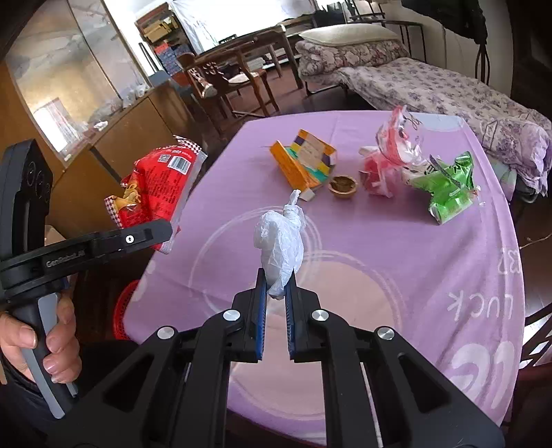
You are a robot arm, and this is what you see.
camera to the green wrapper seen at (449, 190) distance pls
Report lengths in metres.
Roughly 0.141 metres from the viewpoint.
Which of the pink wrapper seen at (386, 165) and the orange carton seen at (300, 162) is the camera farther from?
Looks like the orange carton.
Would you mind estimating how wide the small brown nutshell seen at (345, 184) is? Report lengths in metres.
The small brown nutshell seen at (345, 184): about 0.033 metres.
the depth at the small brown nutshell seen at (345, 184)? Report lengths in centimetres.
The camera is 23.2 centimetres from the small brown nutshell seen at (345, 184).
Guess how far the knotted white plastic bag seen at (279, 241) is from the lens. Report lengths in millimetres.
Maybe 106 millimetres.
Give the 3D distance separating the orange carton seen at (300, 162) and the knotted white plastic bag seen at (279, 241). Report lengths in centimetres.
The distance is about 21.1 centimetres.
